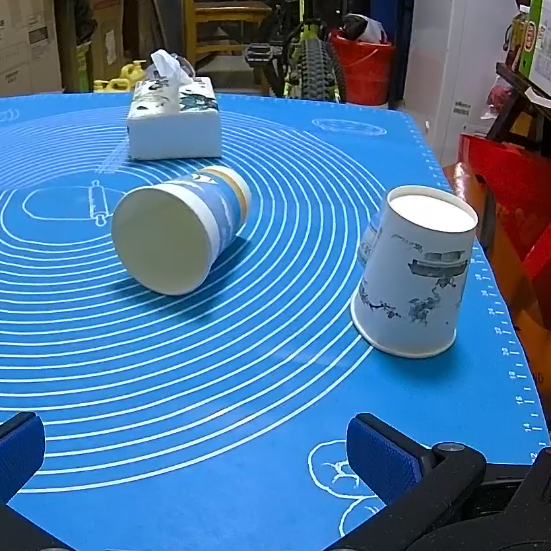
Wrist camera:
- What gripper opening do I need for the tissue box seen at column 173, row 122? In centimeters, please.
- 8.8cm wide.
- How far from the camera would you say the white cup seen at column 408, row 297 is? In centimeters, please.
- Roughly 24.6cm from the viewpoint.
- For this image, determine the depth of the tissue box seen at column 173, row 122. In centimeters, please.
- That's 45.0cm.
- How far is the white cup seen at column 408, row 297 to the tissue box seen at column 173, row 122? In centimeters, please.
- Somewhere around 29.9cm.
